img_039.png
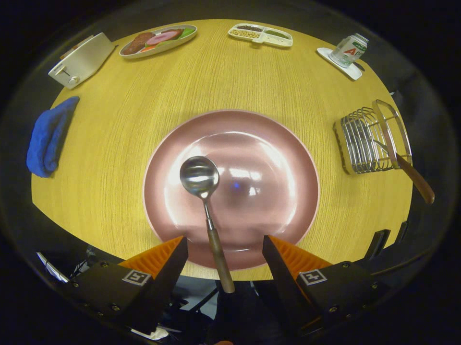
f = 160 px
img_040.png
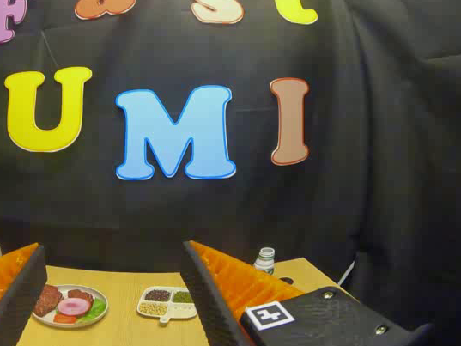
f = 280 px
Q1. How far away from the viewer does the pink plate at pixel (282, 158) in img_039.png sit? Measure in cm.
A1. Estimated at 17.7 cm.

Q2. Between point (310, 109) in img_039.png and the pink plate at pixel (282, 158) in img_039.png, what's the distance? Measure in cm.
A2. Roughly 11.0 cm in a straight line.

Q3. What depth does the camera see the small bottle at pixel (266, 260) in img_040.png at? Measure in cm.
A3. I'd estimate 69.5 cm.

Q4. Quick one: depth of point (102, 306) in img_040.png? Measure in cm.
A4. I'd estimate 56.6 cm.

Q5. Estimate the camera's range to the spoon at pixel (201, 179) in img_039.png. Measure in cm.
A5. 15.7 cm from the camera.

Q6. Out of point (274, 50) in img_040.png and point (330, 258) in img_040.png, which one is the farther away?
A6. Point (330, 258) in img_040.png, I'd say.

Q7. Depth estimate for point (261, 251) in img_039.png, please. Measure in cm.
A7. 16.2 cm or so.

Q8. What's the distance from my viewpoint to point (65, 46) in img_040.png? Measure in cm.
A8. 67.2 cm or so.

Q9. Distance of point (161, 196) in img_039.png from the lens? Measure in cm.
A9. The depth is 16.7 cm.

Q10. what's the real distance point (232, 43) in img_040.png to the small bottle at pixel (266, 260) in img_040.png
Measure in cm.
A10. About 71.6 cm, straight-line.

